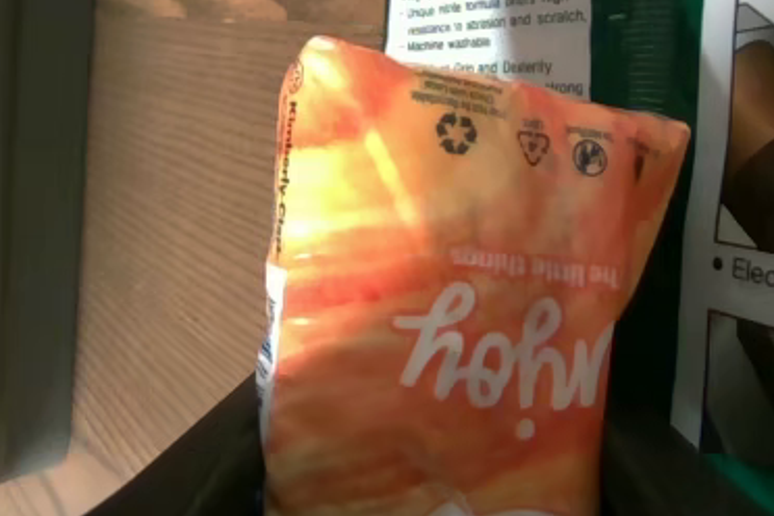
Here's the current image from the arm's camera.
What is the distance that the fingertips are from the package @ (473, 190)?
(a) 2.0 centimeters
(b) 4.0 centimeters
(c) 1.0 centimeters
(d) 0.5 centimeters
b
